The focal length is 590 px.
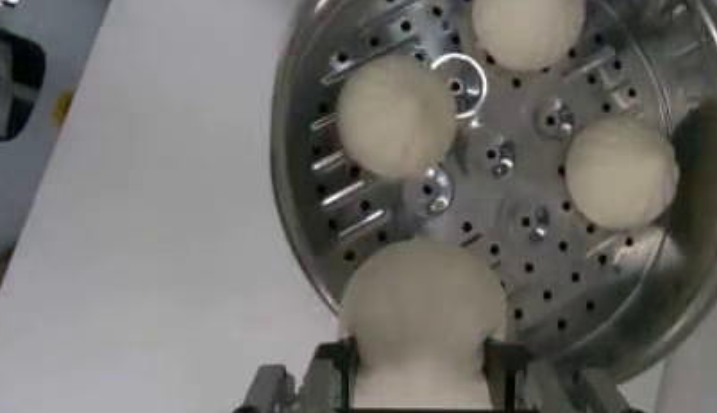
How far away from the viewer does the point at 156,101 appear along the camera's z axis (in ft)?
1.69

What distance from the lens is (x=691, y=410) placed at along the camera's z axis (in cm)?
55.3

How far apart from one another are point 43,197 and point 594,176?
1.413 feet

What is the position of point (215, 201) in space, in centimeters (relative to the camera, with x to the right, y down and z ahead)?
(-12.3, -0.4, 51.4)

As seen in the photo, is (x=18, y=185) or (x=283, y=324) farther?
(x=18, y=185)

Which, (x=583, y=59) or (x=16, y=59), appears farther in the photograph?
(x=16, y=59)

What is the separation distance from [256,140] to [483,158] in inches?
8.60

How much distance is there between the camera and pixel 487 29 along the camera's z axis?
1.246 feet

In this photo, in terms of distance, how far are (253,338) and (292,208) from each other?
0.23 m

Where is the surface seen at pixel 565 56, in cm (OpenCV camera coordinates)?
(14.8, -10.7, 41.1)

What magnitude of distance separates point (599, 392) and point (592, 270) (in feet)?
0.81

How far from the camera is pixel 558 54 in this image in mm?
380

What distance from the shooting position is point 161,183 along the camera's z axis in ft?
1.67

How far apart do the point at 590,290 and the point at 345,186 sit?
18.3 centimetres

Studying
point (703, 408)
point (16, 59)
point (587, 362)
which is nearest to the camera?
point (587, 362)

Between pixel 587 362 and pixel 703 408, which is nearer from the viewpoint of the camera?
pixel 587 362

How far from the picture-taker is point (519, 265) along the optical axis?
1.281 feet

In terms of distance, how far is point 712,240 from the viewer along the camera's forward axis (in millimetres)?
343

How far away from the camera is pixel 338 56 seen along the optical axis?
39.1 centimetres

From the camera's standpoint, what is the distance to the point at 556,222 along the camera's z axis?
397 mm

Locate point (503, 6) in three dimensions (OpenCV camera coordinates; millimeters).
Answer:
(92, -126, 365)

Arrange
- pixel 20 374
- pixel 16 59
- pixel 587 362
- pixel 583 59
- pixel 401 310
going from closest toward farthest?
pixel 401 310 < pixel 587 362 < pixel 583 59 < pixel 20 374 < pixel 16 59

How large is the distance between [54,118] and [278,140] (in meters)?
0.81
